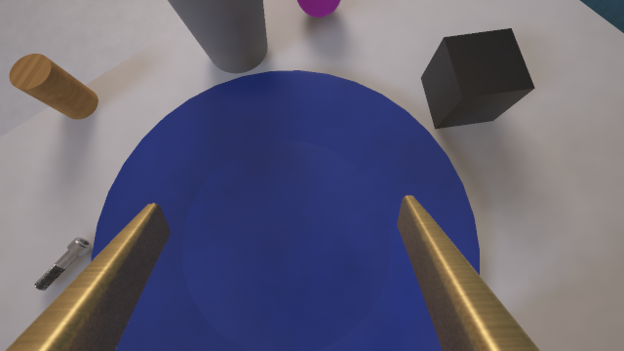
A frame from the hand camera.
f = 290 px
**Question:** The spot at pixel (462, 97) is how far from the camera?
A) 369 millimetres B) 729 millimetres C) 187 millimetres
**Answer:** C

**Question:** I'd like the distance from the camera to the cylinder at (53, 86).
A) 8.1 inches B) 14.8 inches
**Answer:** A

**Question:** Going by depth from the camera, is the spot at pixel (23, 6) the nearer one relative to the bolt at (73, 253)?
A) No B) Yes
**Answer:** A

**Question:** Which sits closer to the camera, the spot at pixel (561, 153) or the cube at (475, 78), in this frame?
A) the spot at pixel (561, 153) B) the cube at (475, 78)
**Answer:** B

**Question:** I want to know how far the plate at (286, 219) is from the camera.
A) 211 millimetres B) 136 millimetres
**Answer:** A

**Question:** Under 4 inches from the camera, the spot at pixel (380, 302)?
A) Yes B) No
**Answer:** B

